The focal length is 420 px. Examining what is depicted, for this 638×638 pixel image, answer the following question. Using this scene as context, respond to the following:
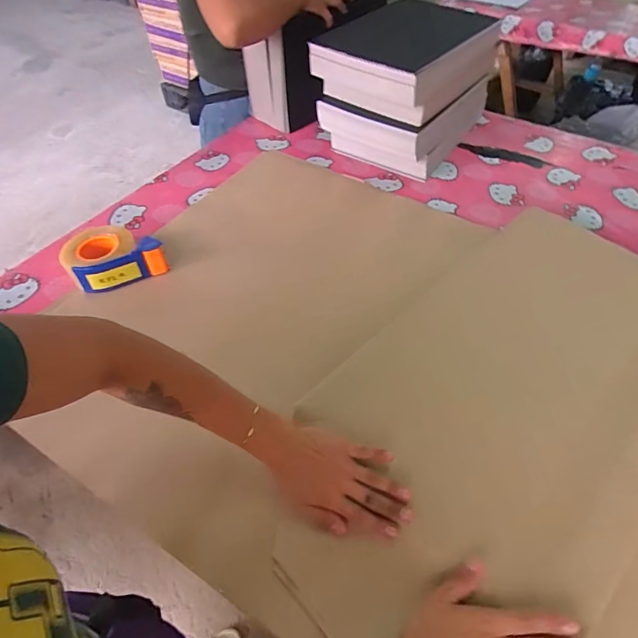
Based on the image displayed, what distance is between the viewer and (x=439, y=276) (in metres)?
0.757

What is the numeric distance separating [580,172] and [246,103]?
88.0cm

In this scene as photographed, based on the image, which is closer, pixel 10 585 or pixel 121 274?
pixel 10 585

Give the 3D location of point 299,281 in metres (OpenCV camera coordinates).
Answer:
(-0.038, -0.072, 0.810)

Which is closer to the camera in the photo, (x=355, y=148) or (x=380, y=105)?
(x=380, y=105)

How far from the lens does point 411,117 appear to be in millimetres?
877

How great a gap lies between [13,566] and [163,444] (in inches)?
12.94

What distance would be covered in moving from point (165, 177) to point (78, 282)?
14.38 inches

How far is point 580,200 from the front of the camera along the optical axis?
953 millimetres

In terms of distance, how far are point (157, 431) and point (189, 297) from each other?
0.279 metres

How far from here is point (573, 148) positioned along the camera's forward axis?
1111mm

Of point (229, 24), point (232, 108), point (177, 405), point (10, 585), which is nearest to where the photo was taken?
point (10, 585)

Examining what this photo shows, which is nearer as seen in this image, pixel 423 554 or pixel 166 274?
pixel 423 554

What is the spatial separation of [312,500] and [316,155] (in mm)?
860

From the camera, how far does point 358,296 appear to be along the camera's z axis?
78.6 centimetres

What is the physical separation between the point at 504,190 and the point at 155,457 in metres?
0.899

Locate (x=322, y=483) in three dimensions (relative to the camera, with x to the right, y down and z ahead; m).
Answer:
(0.005, 0.194, 0.496)

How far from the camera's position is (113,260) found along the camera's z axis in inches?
28.38

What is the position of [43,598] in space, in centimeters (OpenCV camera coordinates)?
(-16.6, 16.8, 25.3)

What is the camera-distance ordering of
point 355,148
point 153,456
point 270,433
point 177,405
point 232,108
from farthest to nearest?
point 232,108
point 355,148
point 153,456
point 270,433
point 177,405

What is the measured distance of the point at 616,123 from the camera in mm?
2253

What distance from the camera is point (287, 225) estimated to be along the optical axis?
2.903 feet

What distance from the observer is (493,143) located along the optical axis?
1107mm
